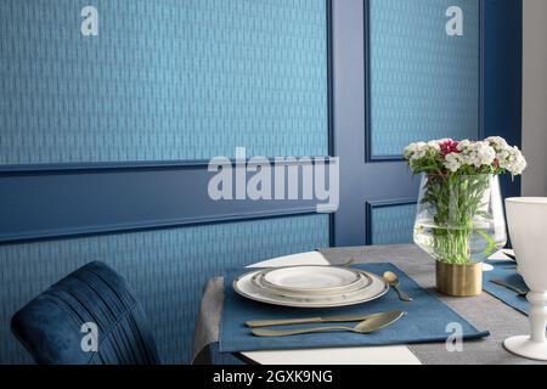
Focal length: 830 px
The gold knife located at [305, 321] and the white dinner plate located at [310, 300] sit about 0.06 metres from each other.
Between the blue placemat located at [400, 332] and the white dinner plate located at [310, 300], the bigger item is the blue placemat.
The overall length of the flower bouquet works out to 0.26 metres.
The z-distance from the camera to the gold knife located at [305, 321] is 1.30 metres.
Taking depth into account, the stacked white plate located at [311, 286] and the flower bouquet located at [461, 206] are 0.29 metres apart.
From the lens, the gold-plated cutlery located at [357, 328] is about 1.26 metres away.
